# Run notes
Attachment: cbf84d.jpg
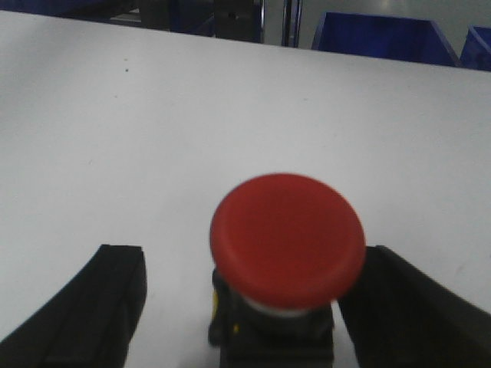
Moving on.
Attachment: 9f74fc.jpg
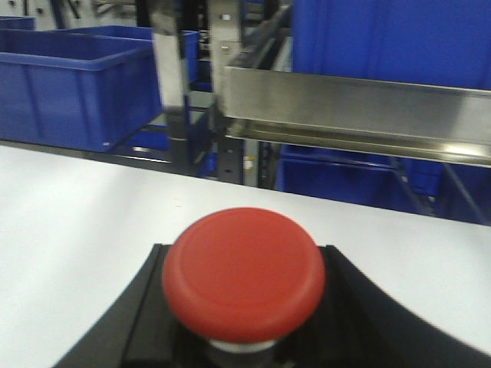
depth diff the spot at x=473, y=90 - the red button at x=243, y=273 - 371 millimetres.
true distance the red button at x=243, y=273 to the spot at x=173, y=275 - 17 millimetres.
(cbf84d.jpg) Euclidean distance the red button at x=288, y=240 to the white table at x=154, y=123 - 164 millimetres.
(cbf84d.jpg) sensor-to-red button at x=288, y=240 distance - 81 millimetres.
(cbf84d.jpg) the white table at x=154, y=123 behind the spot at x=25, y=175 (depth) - 31 millimetres.
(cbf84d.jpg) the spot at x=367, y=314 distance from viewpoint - 103 millimetres.
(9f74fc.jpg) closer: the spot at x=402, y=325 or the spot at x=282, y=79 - The spot at x=402, y=325.
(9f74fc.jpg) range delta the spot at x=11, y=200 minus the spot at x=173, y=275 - 443 millimetres.
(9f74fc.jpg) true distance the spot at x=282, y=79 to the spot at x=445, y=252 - 301 millimetres.
